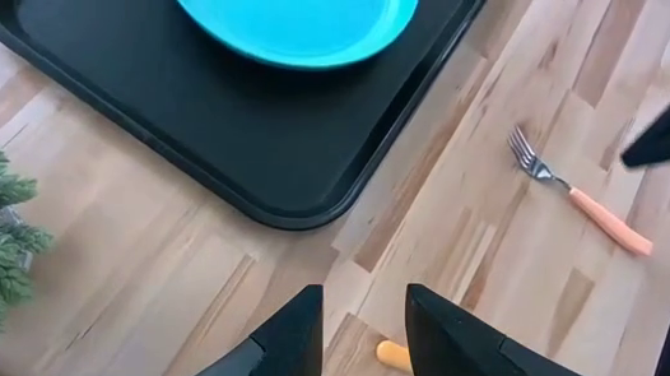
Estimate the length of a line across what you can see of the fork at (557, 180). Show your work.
True size ~ 19.5 cm
Opposite edges: (508, 137), (642, 254)
Apparent size = sqrt((642 - 508)**2 + (254 - 137)**2) = 178 px
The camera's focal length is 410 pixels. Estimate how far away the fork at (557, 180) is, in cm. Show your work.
Distance from the camera = focal length * true size / apparent size = 410 * 19.5 / 178 = 44.9 cm
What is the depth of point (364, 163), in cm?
38.0
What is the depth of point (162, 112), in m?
0.348
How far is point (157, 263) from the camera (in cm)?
32.7
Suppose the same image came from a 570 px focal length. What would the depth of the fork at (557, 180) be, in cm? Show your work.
Distance from the camera = focal length * true size / apparent size = 570 * 19.5 / 178 = 62.4 cm
